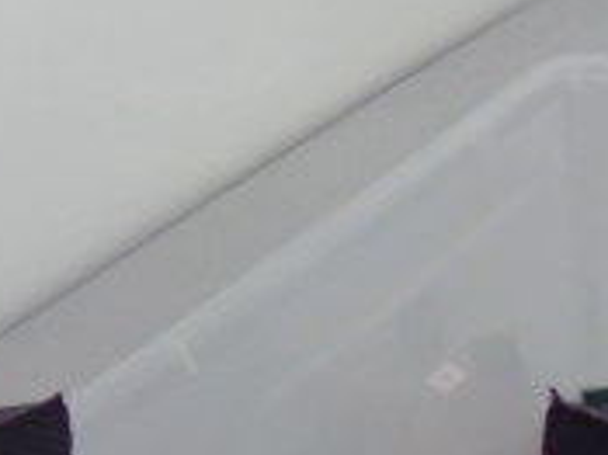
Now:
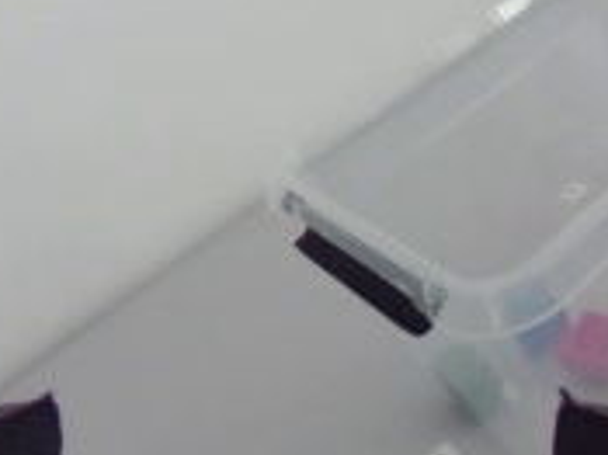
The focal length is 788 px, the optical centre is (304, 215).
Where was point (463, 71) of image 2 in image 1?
[334, 280]
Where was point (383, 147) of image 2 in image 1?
[200, 406]
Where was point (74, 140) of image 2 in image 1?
out of view
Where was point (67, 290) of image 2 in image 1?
out of view
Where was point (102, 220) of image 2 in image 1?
out of view
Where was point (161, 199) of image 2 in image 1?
out of view
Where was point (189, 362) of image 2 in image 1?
out of view
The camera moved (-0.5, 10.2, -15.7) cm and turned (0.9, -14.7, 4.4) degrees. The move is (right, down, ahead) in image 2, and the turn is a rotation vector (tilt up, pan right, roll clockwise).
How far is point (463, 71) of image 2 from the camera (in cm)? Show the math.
In image 1: (334, 280)
Lens distortion: small
Without the rotation = (334, 280) rotated by (-0.9, 14.7, -4.4) degrees = (549, 285)
Parallax in y = 285 - 71 = 214 px
Pixels from centre = 285 - 215 = 70 px
Depth = (focal length · move down - pixels from centre · move ahead) / parallax = (788 · 10.2 - 70 · (-15.7)) / 214 = (8037.6 - (-1099)) / 214 = 9136.6 / 214 = 42.7 cm
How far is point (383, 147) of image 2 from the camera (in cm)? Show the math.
In image 1: (200, 406)
Lens distortion: small
Without the rotation = (200, 406) rotated by (-0.9, 14.7, -4.4) degrees = (419, 419)
Parallax in y = 419 - 147 = 272 px
Pixels from centre = 419 - 215 = 204 px
Depth = (focal length · move down - pixels from centre · move ahead) / parallax = (788 · 10.2 - 204 · (-15.7)) / 272 = (8037.6 - (-3202.8)) / 272 = 11240.4 / 272 = 41.3 cm
